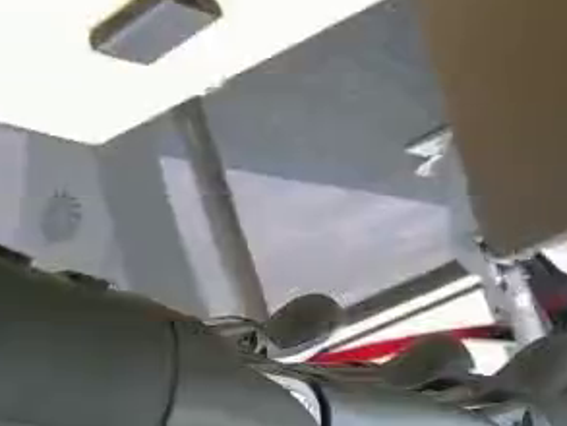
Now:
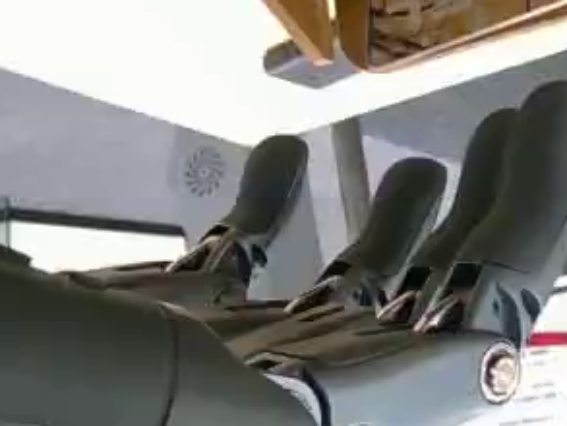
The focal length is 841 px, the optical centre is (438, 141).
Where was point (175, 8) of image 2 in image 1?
out of view
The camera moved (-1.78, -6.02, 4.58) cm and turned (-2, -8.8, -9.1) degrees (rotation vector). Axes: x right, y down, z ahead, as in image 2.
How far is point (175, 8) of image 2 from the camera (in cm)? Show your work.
In image 1: out of view, so can't triangulate
Depth ≈ 42.9 cm
